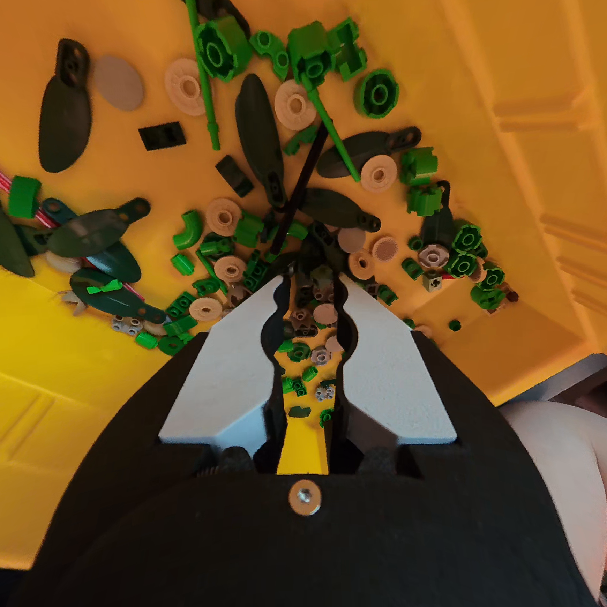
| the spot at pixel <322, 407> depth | 22.8 cm |
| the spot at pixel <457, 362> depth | 18.7 cm |
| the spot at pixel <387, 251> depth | 15.5 cm |
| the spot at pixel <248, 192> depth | 13.0 cm |
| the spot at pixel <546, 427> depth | 22.1 cm |
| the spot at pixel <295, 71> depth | 10.1 cm |
